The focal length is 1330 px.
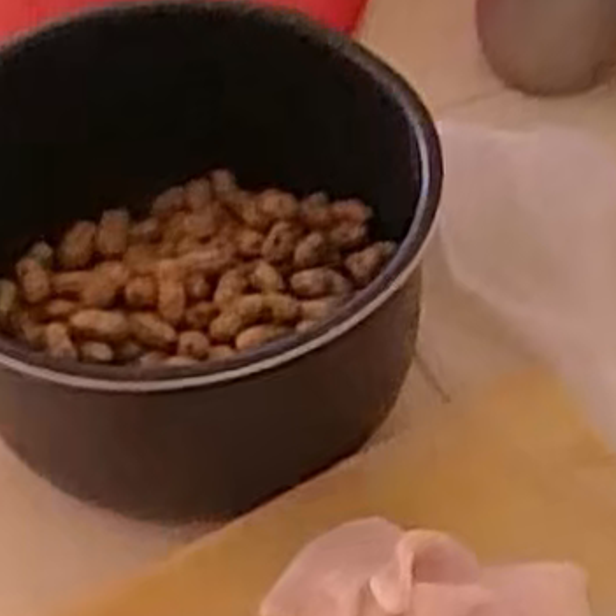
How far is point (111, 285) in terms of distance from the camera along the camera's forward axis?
0.638 metres

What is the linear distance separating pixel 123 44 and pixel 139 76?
1.00 inches

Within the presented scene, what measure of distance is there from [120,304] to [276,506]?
128 mm

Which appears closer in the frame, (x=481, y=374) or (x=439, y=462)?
(x=439, y=462)

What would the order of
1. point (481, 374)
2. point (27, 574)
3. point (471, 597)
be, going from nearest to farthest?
point (471, 597) → point (27, 574) → point (481, 374)

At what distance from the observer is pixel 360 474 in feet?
1.917

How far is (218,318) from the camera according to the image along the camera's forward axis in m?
0.631

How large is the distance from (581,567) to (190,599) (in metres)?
0.166

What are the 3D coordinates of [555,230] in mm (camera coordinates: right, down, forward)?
(127, -40, 674)

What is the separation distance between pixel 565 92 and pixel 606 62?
31mm

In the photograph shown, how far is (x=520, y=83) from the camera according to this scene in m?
0.824

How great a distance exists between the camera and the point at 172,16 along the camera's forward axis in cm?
67.2

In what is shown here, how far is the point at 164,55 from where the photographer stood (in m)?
0.702

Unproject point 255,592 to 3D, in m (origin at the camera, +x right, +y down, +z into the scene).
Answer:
(-0.022, 0.119, 0.553)

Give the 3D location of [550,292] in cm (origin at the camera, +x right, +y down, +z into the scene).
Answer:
(12.0, -0.8, 65.4)

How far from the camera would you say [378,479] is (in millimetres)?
583

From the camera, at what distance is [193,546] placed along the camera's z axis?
574 millimetres

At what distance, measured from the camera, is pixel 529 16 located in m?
0.781

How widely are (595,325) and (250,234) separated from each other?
17.7 centimetres

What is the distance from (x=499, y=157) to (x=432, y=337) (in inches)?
4.32

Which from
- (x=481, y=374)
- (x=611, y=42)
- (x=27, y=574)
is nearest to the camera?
(x=27, y=574)

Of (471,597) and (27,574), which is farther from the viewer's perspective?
(27,574)

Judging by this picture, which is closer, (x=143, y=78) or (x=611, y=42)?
(x=143, y=78)
